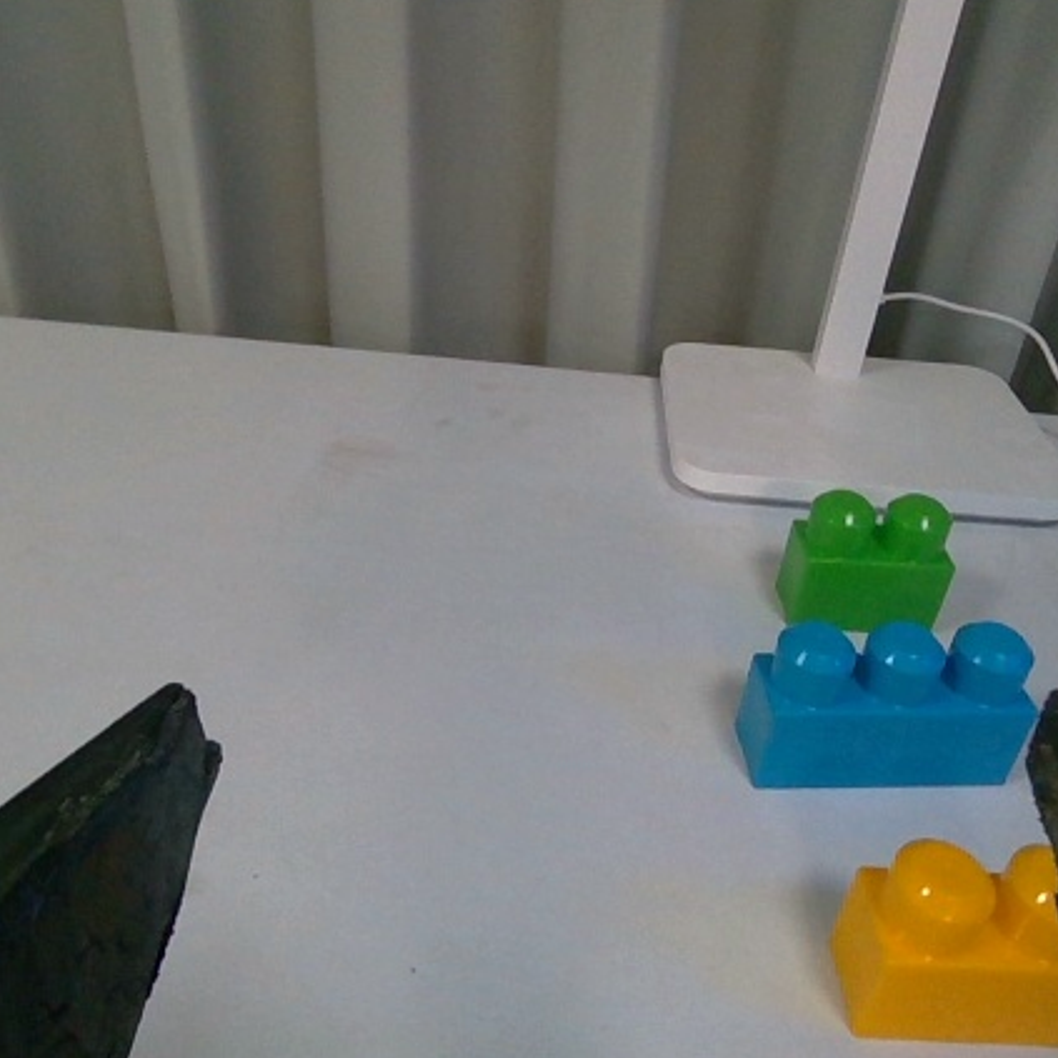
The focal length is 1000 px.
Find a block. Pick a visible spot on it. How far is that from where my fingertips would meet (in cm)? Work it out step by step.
Where the fingertips would meet: pixel (615, 718), depth ~ 10.2 cm
Block: pixel (901, 711), depth ~ 33.1 cm
Ahead = object depth - fingertip depth = 33.1 - 10.2 = 22.9 cm
Right of the fingertips ~ 11.8 cm
Down from the fingertips ~ 4.0 cm
Distance = sqrt(ahead**2 + right**2 + down**2) = sqrt(22.9**2 + 11.8**2 + 4.0**2) = 26.1 cm
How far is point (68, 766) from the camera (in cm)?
8.2
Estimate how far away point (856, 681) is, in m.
0.340
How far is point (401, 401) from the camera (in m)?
0.593
